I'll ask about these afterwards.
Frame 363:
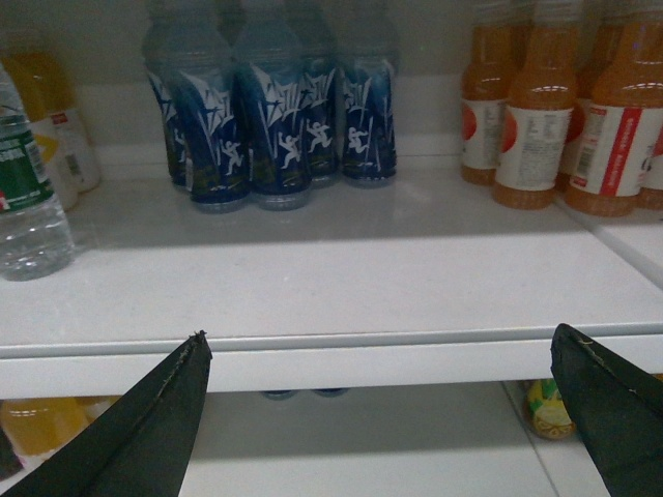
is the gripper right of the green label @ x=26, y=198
Yep.

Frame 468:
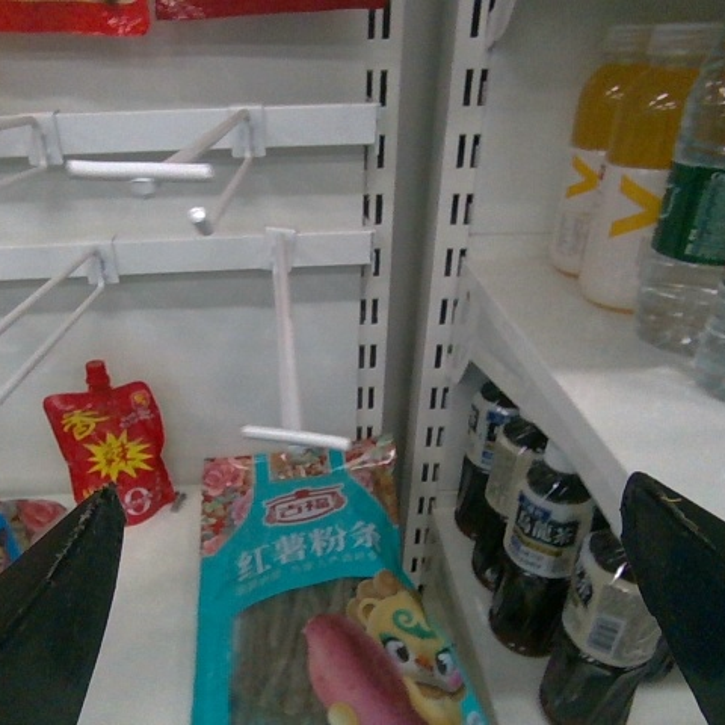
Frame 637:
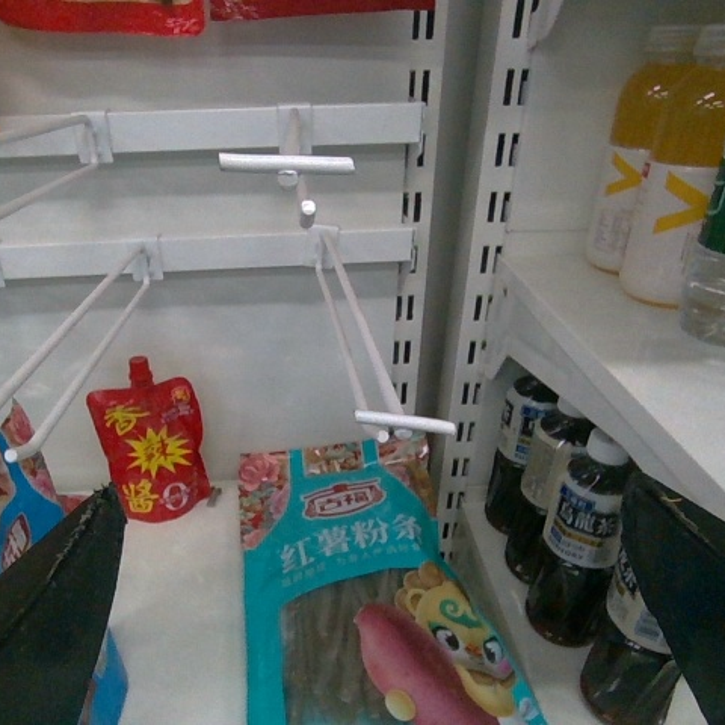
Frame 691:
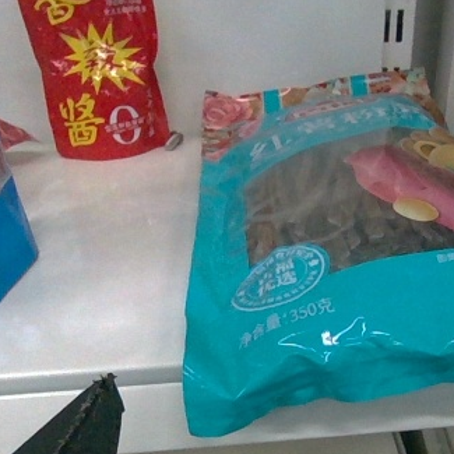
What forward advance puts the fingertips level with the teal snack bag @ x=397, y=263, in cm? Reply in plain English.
Along where the gripper points, the separation between its tips and the teal snack bag @ x=397, y=263 is 11.2cm.

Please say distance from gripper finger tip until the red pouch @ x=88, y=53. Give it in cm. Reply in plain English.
The distance separating the red pouch @ x=88, y=53 from the fingertips is 41.0cm.

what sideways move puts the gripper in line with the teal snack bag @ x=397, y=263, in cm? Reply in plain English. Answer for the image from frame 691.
To line the gripper up with the teal snack bag @ x=397, y=263, it needs to move 3.0cm to the right.

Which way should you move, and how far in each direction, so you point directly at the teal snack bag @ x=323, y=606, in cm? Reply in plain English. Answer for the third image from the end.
To aim the arm at the teal snack bag @ x=323, y=606, jog it 0.0cm to the left and 30.3cm down.

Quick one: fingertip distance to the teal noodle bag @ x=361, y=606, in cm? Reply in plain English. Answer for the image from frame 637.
The distance from the fingertips to the teal noodle bag @ x=361, y=606 is 38.2cm.

